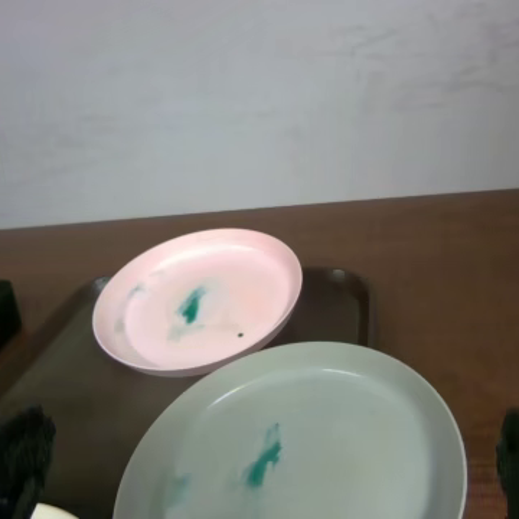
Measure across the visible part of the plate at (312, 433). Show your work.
Physical size ≈ 18.7 cm
Opposite edges: (149, 431), (457, 431)
Size in the image = 457 − 149 = 308 px
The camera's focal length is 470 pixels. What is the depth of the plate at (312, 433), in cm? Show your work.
Distance = focal length × physical size ÷ size in the image = 470 × 18.7 ÷ 308 = 28.5 cm
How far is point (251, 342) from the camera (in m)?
0.376
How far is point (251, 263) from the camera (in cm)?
46.8
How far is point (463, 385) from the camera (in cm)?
32.2
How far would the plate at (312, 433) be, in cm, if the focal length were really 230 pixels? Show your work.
Distance = focal length × physical size ÷ size in the image = 230 × 18.7 ÷ 308 = 14.0 cm
